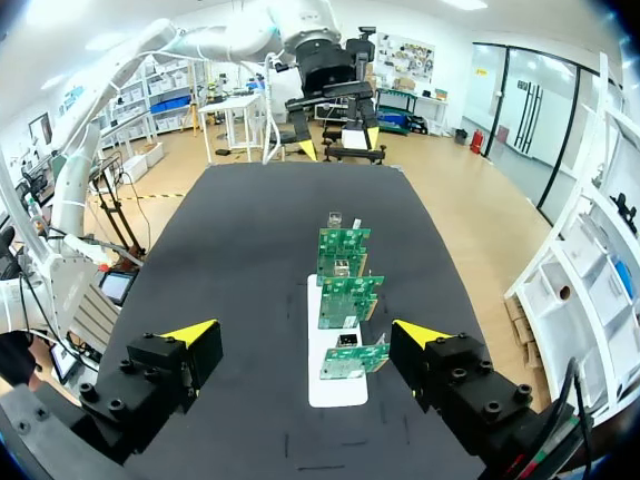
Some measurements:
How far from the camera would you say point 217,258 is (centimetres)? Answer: 43.8cm
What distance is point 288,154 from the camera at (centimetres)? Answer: 271.0cm
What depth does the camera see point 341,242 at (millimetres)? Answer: 307mm
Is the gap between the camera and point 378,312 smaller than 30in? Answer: Yes
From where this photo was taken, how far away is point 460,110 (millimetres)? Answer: 3754mm
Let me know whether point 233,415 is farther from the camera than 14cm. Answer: Yes
